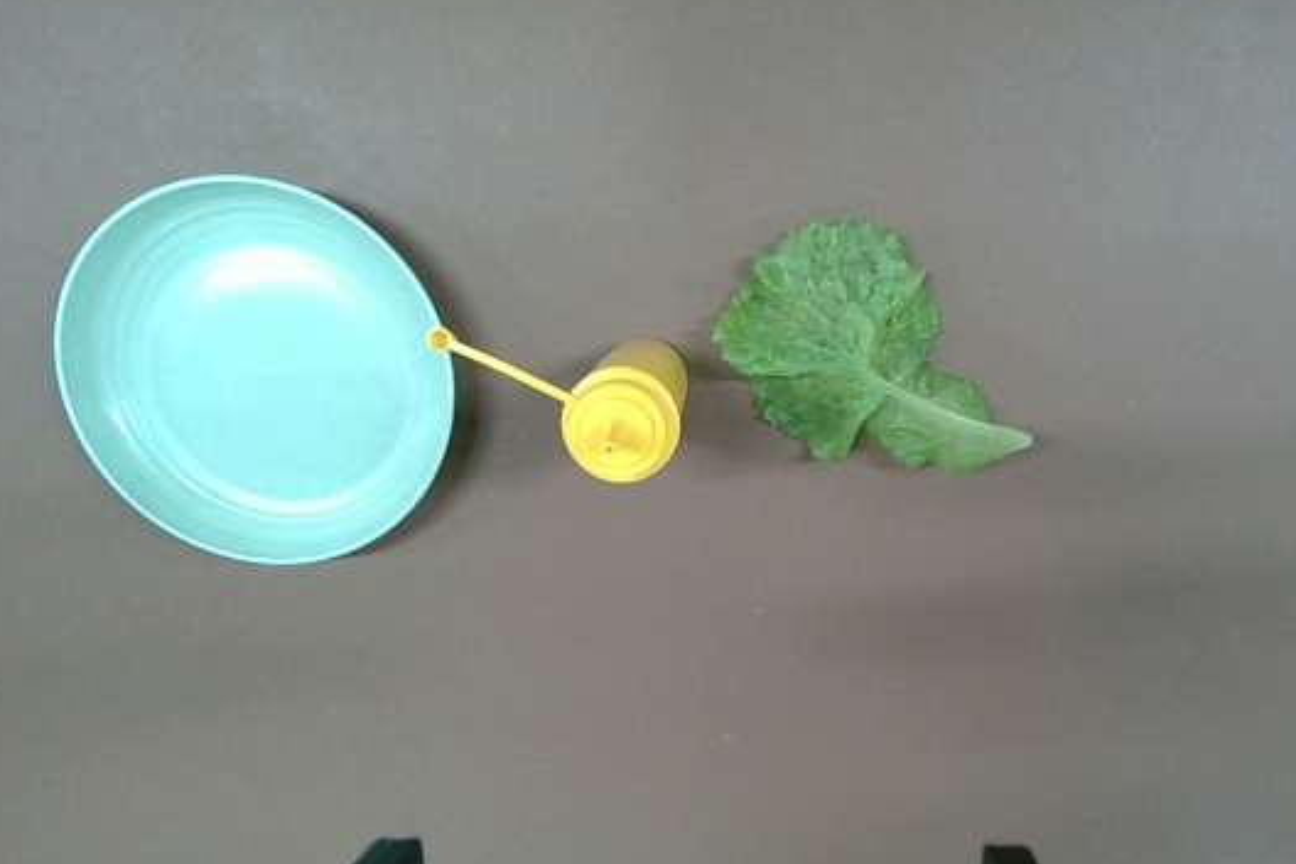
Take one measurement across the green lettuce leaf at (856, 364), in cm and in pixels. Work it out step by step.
Real span ≈ 13.9 cm
Opposite edges: (779, 244), (921, 465)
Span in the image = √((921 − 779)² + (465 − 244)²) = 263 px
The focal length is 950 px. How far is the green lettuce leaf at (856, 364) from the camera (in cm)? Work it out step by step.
Depth = focal length × real span ÷ span in the image = 950 × 13.9 ÷ 263 = 50.2 cm
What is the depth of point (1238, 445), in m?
0.543
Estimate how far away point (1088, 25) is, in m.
0.479
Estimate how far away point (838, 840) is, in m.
0.602
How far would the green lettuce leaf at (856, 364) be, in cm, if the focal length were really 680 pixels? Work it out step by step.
Depth = focal length × real span ÷ span in the image = 680 × 13.9 ÷ 263 = 35.9 cm
